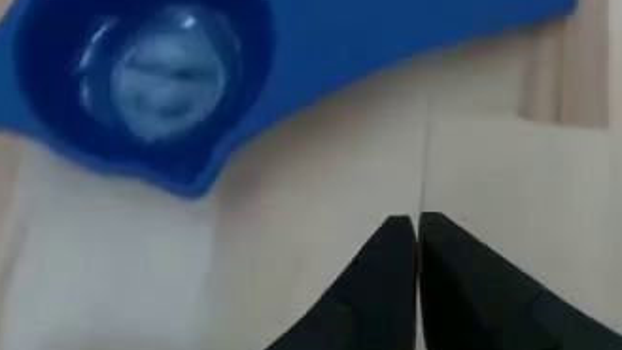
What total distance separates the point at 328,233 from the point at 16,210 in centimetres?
6.3

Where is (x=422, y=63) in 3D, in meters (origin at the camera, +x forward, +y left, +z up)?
(0.135, -0.025, 0.025)

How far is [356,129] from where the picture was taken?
13.1 centimetres

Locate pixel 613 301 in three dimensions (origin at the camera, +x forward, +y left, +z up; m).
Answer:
(0.124, -0.063, -0.026)

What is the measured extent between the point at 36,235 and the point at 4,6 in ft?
0.175

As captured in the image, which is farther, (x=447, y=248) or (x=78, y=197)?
(x=78, y=197)

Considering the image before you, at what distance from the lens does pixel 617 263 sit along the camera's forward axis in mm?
126

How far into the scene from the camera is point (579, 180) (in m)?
0.130

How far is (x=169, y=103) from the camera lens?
0.406 ft

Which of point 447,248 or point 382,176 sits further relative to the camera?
point 382,176

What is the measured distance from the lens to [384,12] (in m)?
0.125

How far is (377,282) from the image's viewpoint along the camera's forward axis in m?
0.077

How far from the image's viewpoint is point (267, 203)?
128 mm

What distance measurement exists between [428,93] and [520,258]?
4.0 cm

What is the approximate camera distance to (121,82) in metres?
0.125

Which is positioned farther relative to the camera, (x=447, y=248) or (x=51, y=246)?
(x=51, y=246)

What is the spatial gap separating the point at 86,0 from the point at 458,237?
0.085 meters

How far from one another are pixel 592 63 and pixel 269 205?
0.081 m

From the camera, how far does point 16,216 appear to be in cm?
12.7

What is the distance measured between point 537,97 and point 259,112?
0.064m

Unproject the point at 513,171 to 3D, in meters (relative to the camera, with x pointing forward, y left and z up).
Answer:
(0.130, -0.044, 0.001)
